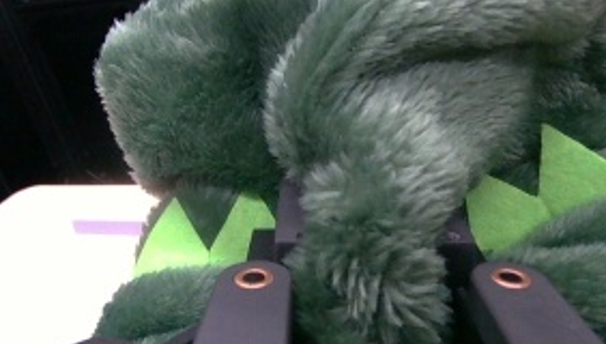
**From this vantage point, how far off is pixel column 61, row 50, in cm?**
131.8

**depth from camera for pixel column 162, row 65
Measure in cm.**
10.5

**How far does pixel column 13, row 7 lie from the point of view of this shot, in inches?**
49.4

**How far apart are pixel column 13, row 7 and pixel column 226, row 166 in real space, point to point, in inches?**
56.3

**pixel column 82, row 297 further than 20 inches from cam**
no

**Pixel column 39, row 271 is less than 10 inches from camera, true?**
no

